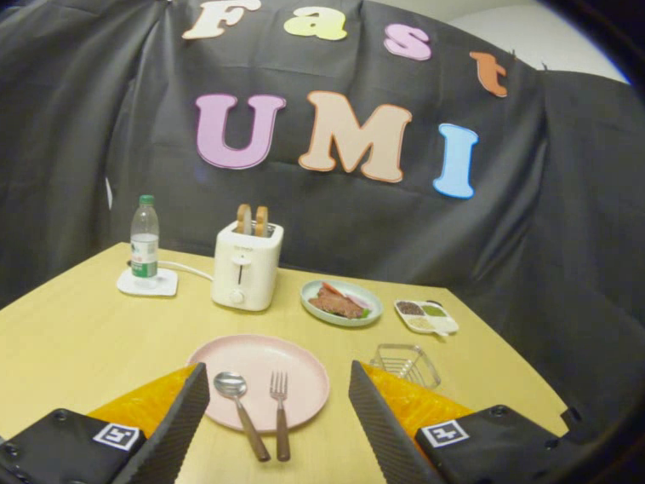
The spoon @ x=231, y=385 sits 13 in from the camera.
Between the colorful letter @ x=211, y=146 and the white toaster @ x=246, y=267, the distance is 22 in.
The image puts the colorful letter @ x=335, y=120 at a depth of 31 in.
